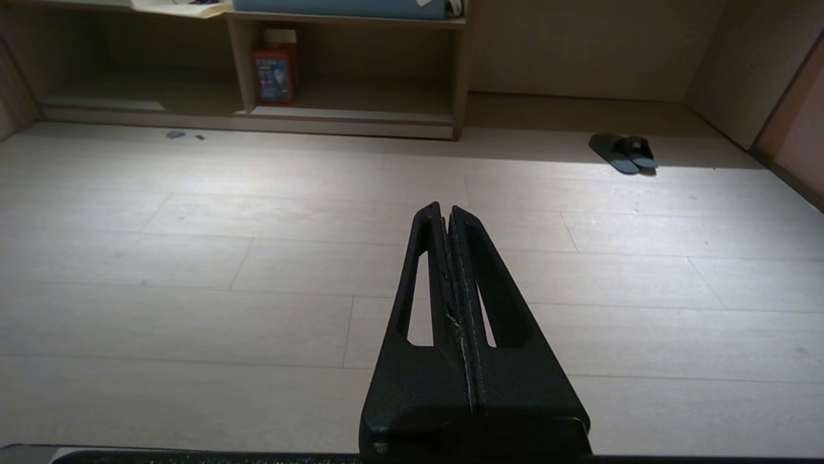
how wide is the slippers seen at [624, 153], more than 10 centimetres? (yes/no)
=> yes
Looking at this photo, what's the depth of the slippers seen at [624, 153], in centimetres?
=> It's 158.0 centimetres away.
